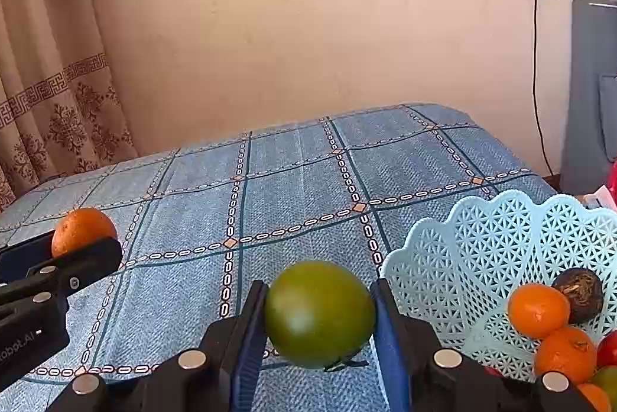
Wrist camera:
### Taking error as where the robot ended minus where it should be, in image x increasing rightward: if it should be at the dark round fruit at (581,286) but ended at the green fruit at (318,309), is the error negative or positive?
Negative.

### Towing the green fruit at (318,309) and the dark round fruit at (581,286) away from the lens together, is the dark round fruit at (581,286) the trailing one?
No.

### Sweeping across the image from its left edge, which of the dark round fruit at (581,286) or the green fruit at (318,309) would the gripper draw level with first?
The green fruit.

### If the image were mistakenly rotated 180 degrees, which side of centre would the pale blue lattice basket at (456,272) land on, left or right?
Left.

